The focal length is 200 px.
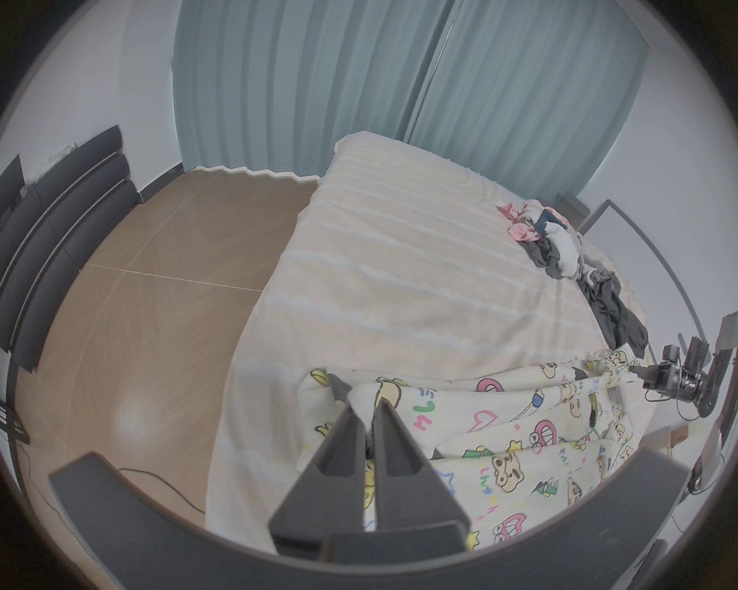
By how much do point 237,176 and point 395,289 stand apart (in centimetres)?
155.9

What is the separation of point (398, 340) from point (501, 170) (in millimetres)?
1665

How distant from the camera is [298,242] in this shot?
27.1 centimetres

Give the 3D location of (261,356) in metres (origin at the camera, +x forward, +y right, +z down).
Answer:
(0.167, -0.099, 0.057)

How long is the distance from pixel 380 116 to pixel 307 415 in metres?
1.438

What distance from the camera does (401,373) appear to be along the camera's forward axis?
0.602 ft

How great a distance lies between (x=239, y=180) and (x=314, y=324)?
58.22 inches

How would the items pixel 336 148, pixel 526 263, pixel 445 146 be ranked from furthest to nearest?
pixel 445 146
pixel 336 148
pixel 526 263

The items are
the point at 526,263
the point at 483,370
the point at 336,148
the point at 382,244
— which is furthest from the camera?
the point at 336,148

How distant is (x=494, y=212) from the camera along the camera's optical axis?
1.884 ft

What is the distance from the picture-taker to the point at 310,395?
0.474ft

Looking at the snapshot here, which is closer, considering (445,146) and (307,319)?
(307,319)

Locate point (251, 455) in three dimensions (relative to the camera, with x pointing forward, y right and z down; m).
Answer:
(0.115, -0.091, 0.124)

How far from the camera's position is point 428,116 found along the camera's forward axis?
3.037ft

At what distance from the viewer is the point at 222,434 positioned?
12.3 cm

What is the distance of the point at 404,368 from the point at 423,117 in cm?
140.2

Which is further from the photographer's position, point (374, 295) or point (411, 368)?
point (374, 295)

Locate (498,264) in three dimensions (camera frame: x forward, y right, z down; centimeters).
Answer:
(36.3, 26.6, -6.3)

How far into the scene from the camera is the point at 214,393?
1.442 ft

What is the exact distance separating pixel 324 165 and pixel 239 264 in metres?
0.947

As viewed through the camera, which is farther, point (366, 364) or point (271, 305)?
point (271, 305)

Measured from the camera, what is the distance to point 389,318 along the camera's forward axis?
8.70 inches

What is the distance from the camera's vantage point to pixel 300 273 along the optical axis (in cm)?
23.4
